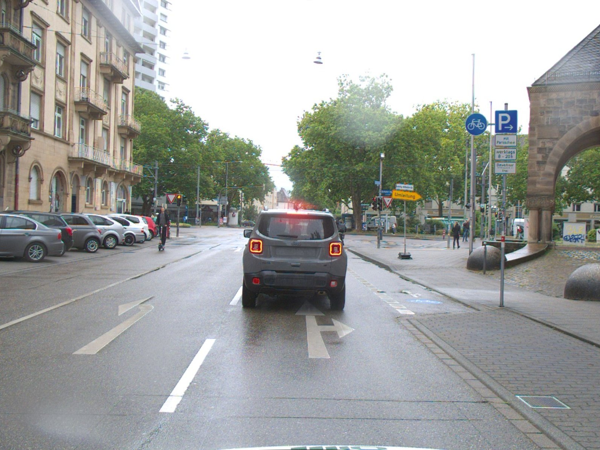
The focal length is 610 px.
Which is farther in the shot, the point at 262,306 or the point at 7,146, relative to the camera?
the point at 7,146

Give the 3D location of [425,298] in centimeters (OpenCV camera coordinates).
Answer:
(264, 148, 1277)

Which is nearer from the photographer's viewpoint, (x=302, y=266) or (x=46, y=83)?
(x=302, y=266)

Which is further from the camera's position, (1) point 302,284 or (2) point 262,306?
(2) point 262,306

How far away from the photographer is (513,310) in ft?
35.3

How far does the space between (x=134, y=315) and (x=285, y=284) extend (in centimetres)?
240

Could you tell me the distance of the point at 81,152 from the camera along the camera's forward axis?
1520 inches

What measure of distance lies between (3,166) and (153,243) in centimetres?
889

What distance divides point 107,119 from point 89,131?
171 inches

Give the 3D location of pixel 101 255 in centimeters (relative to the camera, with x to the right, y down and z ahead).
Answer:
(-791, 117, 2420)

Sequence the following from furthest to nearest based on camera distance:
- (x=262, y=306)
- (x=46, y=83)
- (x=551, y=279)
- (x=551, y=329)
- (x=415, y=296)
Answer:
(x=46, y=83), (x=551, y=279), (x=415, y=296), (x=262, y=306), (x=551, y=329)

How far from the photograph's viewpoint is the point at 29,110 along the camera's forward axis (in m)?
32.8

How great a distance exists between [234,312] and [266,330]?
4.42ft

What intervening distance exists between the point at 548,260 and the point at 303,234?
13557mm

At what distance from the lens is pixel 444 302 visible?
12019mm

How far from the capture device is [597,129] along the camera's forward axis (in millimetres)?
24430

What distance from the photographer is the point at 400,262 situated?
22.3 metres

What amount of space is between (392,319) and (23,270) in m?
11.7

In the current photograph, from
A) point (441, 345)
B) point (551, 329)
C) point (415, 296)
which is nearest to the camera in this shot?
point (441, 345)

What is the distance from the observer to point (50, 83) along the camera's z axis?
35610 millimetres

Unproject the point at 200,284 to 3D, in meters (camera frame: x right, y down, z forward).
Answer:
(-2.32, 1.32, 14.18)

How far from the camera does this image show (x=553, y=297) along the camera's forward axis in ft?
42.0

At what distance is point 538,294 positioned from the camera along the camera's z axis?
13316 millimetres
